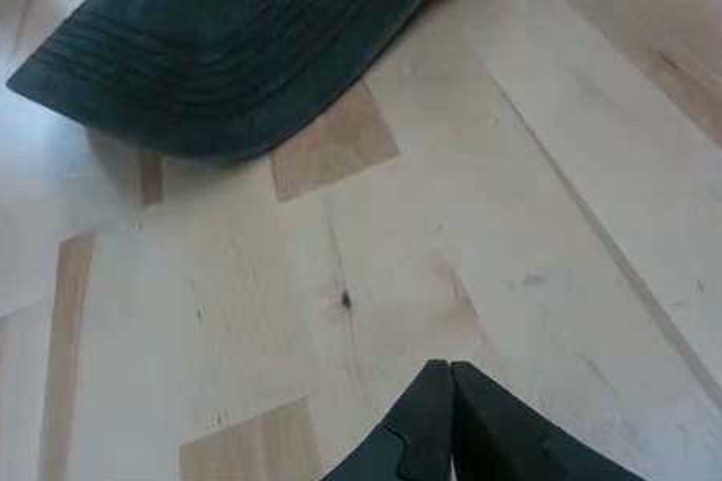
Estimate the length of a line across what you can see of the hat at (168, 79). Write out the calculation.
Real size ≈ 13.3 cm
Edges: (8, 79), (355, 79)
Size in the image = 355 − 8 = 347 px
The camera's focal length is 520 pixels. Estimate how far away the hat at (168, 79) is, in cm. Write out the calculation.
Depth = focal length × real size ÷ size in the image = 520 × 13.3 ÷ 347 = 19.9 cm
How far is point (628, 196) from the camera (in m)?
0.153
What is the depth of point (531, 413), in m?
0.080
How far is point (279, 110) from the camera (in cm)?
19.8
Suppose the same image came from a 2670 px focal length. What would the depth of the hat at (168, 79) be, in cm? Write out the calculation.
Depth = focal length × real size ÷ size in the image = 2670 × 13.3 ÷ 347 = 102.3 cm
